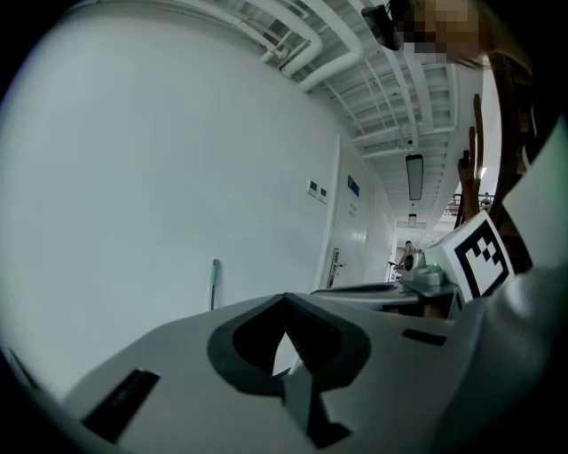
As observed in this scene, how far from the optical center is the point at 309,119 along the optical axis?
2.555ft

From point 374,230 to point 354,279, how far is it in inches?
36.23

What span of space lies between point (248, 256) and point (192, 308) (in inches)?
12.23

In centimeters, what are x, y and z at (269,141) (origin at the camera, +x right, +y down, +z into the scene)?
(-6.8, -42.4, 59.7)

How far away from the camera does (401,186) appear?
2.126 m

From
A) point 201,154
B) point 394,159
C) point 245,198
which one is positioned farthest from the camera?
point 394,159

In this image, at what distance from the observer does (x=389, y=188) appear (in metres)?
2.357

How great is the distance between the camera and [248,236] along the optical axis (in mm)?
558

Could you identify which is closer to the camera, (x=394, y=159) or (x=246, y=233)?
(x=246, y=233)

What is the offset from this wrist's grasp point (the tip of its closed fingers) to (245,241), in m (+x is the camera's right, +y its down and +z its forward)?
(-0.167, 0.010, 0.441)

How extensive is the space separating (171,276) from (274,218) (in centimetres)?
48.7

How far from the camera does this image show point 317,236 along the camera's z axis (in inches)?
34.35

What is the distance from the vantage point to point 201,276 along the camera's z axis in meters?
0.438

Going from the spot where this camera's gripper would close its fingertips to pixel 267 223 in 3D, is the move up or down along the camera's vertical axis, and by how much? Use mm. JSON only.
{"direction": "up", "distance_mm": 71}

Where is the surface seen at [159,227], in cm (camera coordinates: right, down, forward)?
(-39.9, 0.2, 34.2)

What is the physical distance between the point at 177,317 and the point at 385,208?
11.433 feet

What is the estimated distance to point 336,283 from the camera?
3.635 feet

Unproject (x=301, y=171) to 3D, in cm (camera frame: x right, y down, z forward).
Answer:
(10.6, -32.3, 74.5)

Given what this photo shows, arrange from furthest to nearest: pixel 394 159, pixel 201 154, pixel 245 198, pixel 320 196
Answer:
pixel 394 159, pixel 320 196, pixel 245 198, pixel 201 154

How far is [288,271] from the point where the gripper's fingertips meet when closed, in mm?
644

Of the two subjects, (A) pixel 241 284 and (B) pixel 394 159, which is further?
(B) pixel 394 159

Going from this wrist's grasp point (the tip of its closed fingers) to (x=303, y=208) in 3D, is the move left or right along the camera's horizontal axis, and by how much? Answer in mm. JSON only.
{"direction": "right", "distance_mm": 113}

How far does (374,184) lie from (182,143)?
90.46 inches

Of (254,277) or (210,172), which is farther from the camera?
(254,277)

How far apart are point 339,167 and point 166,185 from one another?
111.9 cm

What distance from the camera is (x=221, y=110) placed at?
42.9 cm

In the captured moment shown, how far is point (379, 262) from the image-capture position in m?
2.365
